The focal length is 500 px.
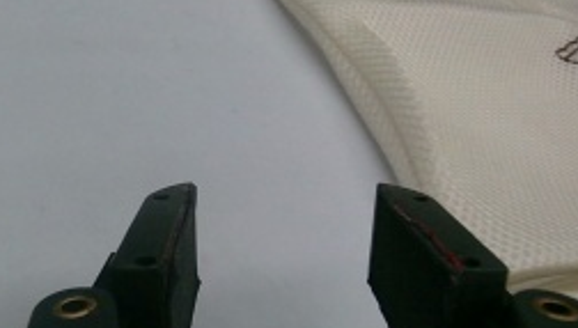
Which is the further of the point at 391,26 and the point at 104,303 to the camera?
the point at 391,26

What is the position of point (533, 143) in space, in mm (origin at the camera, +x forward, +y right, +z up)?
(264, 122, 10)

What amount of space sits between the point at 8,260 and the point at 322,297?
108mm

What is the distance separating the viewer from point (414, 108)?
0.224 metres

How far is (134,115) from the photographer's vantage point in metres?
0.208

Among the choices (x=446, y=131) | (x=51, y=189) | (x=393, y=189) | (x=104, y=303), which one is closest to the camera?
(x=104, y=303)

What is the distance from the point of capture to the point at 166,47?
24.2 cm

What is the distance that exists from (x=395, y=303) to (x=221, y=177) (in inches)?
4.68

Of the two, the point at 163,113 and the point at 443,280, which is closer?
the point at 443,280

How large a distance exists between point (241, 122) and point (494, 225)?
0.374 feet

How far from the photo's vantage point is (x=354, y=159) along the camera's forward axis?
0.745ft

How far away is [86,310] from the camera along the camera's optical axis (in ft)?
0.213

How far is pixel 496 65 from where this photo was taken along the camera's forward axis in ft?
0.969

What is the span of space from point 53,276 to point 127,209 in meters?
0.036

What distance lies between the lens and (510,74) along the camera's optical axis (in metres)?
0.294

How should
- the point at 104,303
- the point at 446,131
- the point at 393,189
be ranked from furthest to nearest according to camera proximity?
the point at 446,131, the point at 393,189, the point at 104,303

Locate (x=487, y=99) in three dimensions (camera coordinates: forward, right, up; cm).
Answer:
(27.5, 10.3, 3.3)

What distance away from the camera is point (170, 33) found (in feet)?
0.818

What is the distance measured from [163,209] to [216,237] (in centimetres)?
9.2

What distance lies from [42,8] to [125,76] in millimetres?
61

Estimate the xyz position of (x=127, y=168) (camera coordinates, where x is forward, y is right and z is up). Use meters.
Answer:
(0.190, -0.063, -0.002)

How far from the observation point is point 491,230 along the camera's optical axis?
20.8cm

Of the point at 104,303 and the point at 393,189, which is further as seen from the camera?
the point at 393,189
